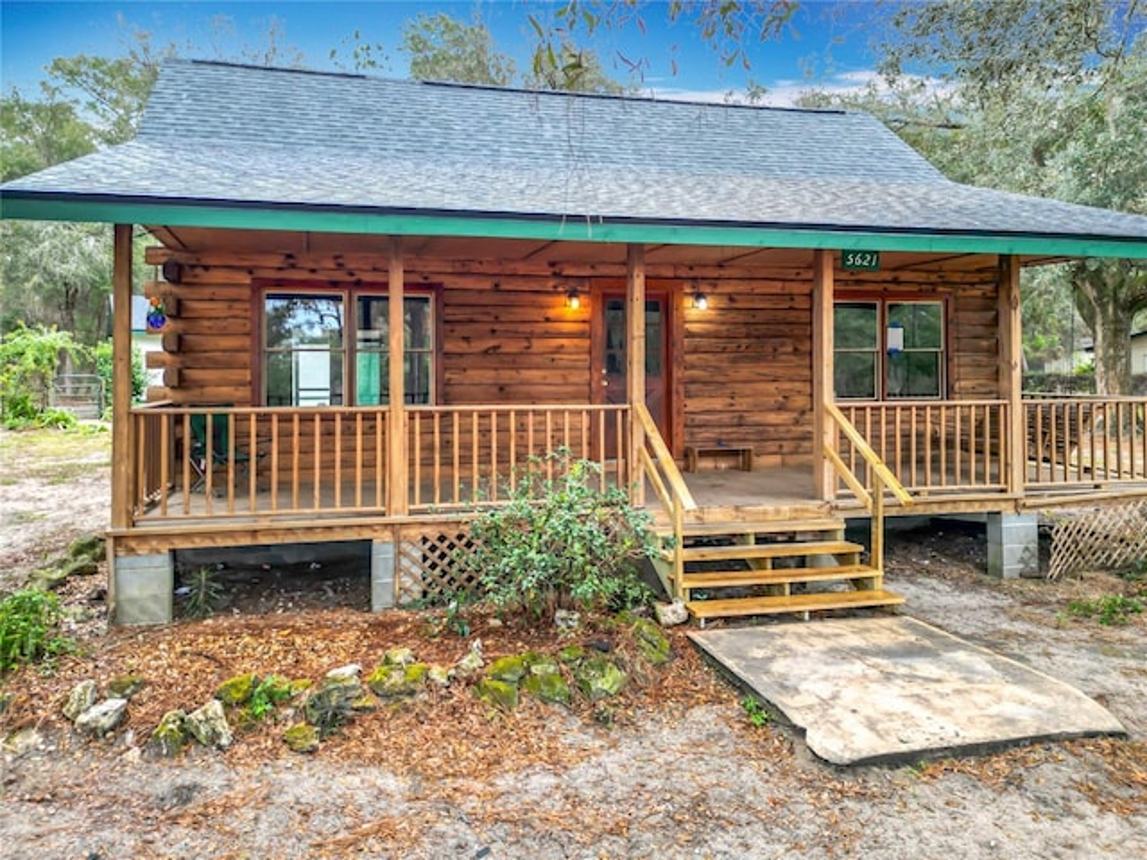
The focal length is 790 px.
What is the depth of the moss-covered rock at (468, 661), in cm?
465.2
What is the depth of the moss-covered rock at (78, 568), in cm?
726.6
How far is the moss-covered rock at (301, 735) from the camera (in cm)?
398.6
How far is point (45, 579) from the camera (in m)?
6.871
